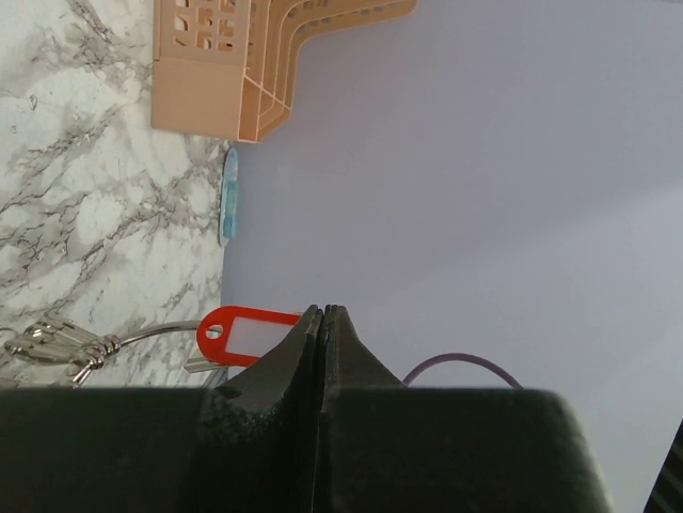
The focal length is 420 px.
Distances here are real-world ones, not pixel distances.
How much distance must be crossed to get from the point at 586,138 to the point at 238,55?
59.8 centimetres

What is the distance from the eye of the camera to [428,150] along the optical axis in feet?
2.390

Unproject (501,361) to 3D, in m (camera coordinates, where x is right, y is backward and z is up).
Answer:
(0.295, -0.790, -0.188)

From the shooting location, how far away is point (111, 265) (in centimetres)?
37.7

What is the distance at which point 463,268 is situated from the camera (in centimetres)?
76.1

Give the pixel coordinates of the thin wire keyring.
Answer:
(160, 333)

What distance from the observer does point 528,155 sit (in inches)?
28.21

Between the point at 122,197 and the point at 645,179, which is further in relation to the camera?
the point at 645,179

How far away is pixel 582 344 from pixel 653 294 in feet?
0.500

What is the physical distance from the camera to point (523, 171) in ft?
2.368

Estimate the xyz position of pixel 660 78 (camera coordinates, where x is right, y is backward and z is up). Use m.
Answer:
(0.516, -0.679, 0.301)

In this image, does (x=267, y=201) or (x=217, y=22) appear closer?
(x=217, y=22)

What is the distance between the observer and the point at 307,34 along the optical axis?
0.674 meters

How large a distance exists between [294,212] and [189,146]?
0.882 feet

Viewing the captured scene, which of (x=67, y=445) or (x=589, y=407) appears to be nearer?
(x=67, y=445)

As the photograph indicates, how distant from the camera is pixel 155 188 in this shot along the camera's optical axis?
443mm

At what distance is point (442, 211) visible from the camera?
2.446 ft

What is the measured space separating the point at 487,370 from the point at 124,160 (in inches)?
27.23
